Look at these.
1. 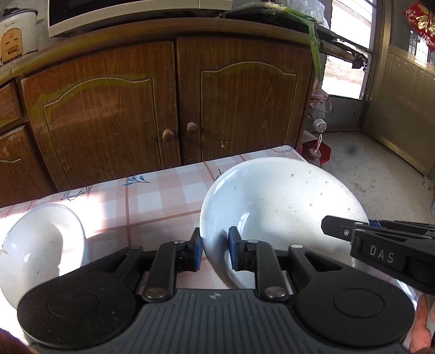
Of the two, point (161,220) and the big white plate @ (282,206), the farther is point (161,220).
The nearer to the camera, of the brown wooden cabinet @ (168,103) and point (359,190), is the brown wooden cabinet @ (168,103).
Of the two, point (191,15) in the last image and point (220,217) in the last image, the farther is point (191,15) in the last image.
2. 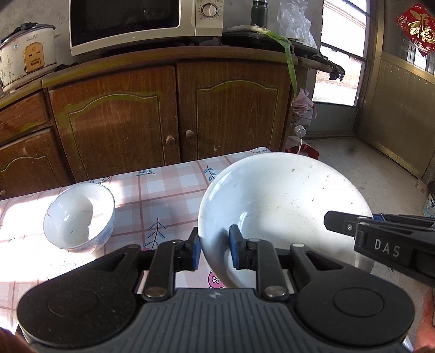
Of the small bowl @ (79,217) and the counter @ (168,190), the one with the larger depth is the counter.
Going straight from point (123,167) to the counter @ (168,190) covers 29 cm.
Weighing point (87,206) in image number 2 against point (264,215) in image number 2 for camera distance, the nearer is point (264,215) in image number 2.
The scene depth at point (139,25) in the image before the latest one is 28 cm.
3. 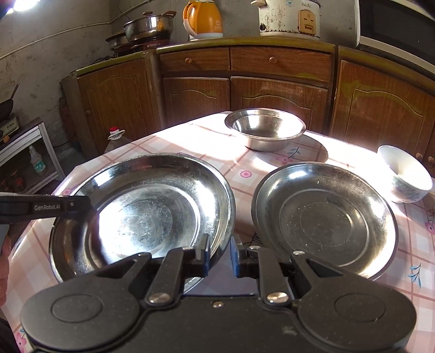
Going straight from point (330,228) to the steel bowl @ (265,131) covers 27 cm.
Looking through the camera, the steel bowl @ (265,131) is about 44 cm away.
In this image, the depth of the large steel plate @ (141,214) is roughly 21 cm.
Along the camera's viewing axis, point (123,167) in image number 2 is 59 cm out.
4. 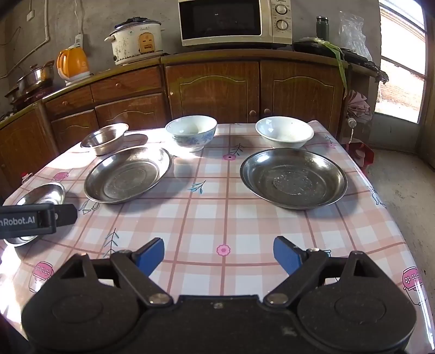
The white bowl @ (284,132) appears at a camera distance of 53 cm.
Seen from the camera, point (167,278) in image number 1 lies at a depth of 7 cm.
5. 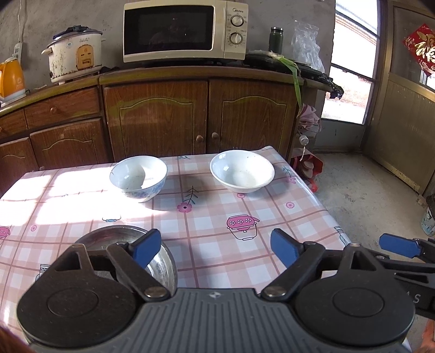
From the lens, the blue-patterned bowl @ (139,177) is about 46 cm away.
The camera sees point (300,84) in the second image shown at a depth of 104 cm.
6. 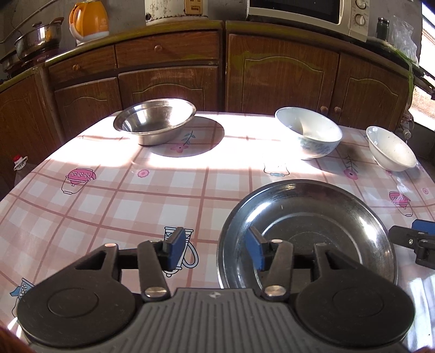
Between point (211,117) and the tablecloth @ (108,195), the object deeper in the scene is point (211,117).
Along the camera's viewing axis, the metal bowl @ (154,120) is 42 cm out.
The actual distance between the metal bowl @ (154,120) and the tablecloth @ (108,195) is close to 21 cm.
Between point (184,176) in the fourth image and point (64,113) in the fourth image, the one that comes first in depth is point (184,176) in the fourth image.
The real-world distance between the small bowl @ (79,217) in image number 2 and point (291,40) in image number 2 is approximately 83 cm.
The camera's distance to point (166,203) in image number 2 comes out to 36 cm.
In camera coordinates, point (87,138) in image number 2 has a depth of 49 cm.
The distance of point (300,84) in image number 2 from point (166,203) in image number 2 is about 111 cm.
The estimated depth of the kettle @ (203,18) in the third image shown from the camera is 68 cm.
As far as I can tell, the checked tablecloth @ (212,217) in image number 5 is 41 cm from the camera.
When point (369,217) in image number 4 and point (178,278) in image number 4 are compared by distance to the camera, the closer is point (178,278) in image number 4.
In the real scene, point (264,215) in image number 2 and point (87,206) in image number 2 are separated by 29 cm, point to point.
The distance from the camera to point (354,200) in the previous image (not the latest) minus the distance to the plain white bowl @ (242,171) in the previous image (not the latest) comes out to 65 cm.
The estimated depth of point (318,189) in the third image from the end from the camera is 36 cm.
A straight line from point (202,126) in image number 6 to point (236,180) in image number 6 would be 18 cm long.
